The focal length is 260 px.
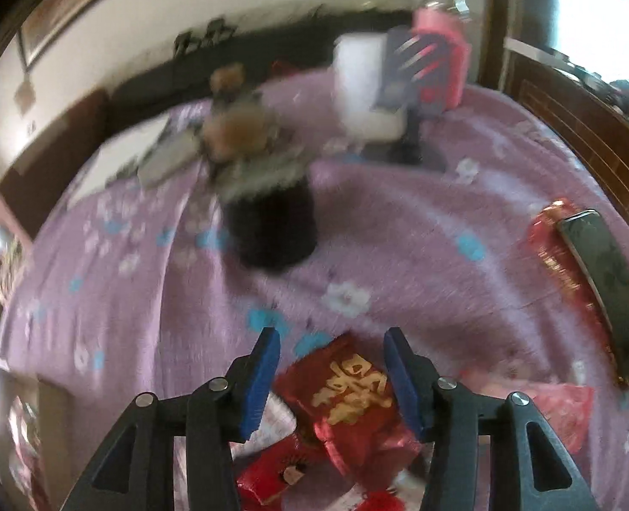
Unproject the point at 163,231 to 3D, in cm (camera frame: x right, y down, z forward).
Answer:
(-13.4, -2.2, 20.5)

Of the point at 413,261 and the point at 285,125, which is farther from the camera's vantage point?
the point at 285,125

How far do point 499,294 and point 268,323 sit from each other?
139 millimetres

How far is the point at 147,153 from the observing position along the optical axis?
0.312 m

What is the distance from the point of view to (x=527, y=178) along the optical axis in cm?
18.4

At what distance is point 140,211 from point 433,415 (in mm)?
296

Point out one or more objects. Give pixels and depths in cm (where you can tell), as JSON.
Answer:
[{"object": "black cup", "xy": [272, 224], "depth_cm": 14.3}, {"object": "phone", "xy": [604, 280]}, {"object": "white container", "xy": [365, 92], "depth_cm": 19.4}, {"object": "pink bottle", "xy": [459, 64]}, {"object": "pink packet", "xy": [553, 412]}]

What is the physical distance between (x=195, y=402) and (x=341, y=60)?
0.270 m

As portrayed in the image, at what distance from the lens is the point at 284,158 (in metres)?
0.137

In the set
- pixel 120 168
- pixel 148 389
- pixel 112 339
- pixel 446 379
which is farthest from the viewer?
pixel 120 168

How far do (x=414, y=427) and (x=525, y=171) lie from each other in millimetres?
259

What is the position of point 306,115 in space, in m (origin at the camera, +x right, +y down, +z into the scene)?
(-0.011, -0.161, 0.272)

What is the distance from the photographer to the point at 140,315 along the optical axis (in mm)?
155

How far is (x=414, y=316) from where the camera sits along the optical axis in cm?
13.3

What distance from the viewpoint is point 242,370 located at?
0.084 m

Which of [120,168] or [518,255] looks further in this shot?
[120,168]

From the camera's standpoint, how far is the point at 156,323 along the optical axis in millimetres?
148

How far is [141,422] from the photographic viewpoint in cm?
5.3
